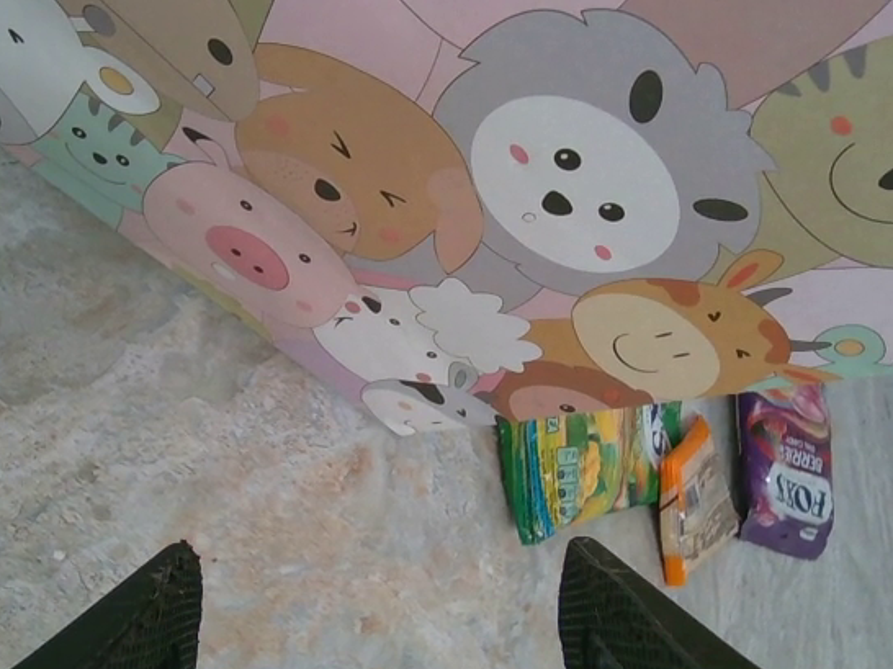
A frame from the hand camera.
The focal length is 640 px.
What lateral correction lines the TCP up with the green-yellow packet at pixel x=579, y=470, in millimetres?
For the green-yellow packet at pixel x=579, y=470: 95 millimetres to the right.

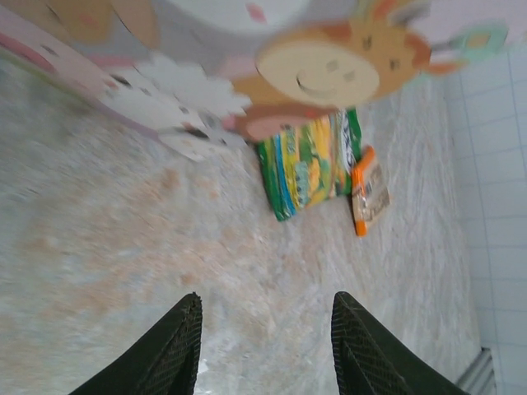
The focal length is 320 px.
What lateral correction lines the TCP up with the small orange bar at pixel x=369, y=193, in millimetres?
For the small orange bar at pixel x=369, y=193: 112 millimetres to the right.

